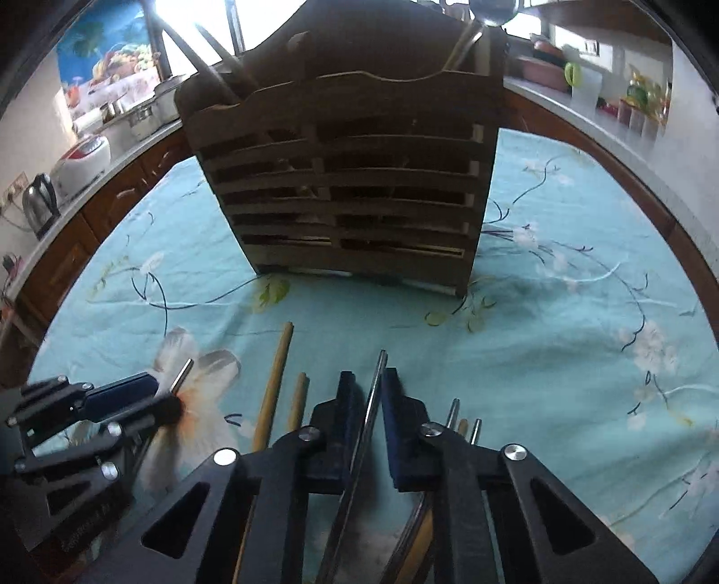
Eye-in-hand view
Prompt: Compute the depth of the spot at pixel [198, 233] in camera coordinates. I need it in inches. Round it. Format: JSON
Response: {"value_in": 9}

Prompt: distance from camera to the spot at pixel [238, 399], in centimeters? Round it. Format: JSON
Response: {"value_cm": 13}

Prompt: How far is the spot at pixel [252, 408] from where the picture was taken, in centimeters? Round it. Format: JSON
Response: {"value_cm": 12}

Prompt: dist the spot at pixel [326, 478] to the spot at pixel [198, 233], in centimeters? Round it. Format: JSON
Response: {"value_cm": 26}

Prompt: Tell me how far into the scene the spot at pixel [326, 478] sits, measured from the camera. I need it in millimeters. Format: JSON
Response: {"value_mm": 64}

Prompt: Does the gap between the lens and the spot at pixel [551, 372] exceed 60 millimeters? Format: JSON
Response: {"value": true}

